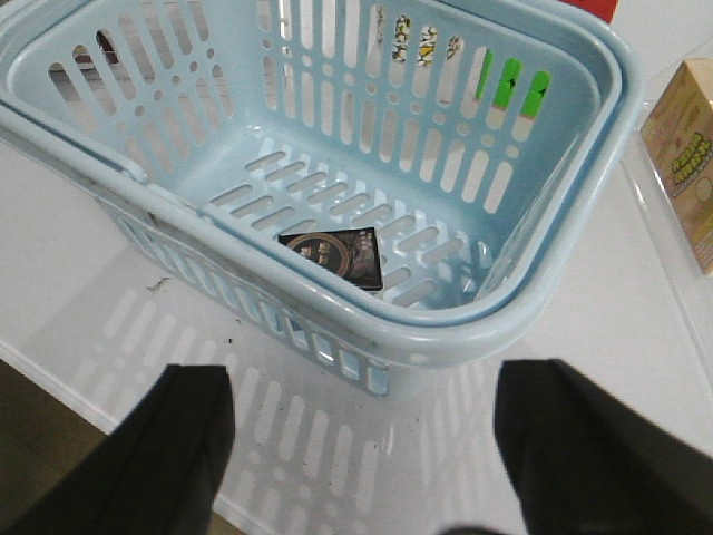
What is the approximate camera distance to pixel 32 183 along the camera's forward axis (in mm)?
472

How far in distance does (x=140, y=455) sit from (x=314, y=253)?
31.8 centimetres

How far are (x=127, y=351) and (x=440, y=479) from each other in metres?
0.23

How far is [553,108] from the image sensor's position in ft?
1.09

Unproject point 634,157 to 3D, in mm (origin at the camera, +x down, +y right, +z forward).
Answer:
(-88, 255, 501)

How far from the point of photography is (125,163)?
10.08 inches

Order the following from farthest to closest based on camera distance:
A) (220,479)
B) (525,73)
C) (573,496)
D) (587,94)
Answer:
1. (525,73)
2. (587,94)
3. (220,479)
4. (573,496)

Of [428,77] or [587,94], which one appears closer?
[587,94]

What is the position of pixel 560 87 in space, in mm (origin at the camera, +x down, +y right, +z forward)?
(-97, 121, 322)

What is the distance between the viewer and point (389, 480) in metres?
0.35

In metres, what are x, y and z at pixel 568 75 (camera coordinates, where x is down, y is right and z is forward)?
(-0.102, 0.123, 0.314)

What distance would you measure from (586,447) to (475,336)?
11.6 centimetres

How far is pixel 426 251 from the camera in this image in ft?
1.43

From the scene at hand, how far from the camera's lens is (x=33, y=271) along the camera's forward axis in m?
0.43

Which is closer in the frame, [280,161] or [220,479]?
[220,479]

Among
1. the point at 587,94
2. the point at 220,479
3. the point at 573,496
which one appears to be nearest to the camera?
the point at 573,496

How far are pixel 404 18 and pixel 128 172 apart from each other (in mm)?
206

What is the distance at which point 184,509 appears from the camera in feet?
0.26

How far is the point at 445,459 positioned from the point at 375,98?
258 millimetres

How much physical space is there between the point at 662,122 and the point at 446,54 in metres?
0.24

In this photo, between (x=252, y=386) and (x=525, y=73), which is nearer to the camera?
(x=525, y=73)

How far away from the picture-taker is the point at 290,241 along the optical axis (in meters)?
0.41

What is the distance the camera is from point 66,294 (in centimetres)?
41.7
